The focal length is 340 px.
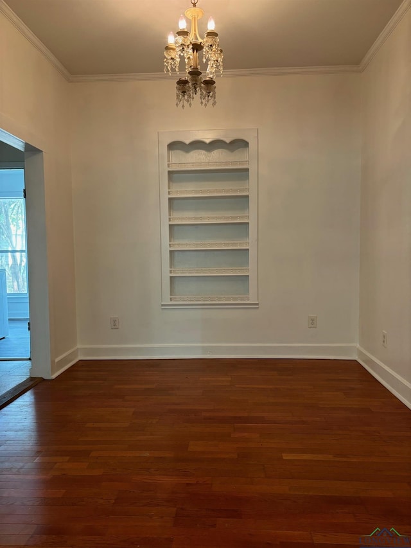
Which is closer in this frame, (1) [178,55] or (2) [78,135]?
(1) [178,55]

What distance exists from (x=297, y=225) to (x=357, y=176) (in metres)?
0.78

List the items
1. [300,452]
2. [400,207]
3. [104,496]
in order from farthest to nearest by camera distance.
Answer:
1. [400,207]
2. [300,452]
3. [104,496]

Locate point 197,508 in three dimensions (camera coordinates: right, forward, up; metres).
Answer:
(-0.04, 1.58, -1.09)

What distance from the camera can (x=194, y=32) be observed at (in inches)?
87.0

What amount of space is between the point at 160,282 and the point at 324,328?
1.82m

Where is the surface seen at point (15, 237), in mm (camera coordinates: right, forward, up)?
(-3780, 6750, 727)

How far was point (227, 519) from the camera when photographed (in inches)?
59.6

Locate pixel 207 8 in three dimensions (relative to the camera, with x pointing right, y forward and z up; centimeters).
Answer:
(1, 255, 199)

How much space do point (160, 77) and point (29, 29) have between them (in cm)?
121

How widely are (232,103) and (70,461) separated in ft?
11.2

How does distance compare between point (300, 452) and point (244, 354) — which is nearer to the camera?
point (300, 452)

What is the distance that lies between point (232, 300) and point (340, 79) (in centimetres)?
251

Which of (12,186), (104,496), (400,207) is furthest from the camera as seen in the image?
(12,186)

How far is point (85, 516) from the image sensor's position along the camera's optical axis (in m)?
1.54

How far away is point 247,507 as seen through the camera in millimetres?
1583

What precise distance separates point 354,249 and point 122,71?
3004 millimetres

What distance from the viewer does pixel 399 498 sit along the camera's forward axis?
162 cm

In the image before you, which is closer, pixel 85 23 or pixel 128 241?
pixel 85 23

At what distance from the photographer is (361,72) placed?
3.41 m

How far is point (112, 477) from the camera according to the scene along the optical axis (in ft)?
5.92

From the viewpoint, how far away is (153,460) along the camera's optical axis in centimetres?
193

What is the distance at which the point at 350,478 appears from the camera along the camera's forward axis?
69.7 inches
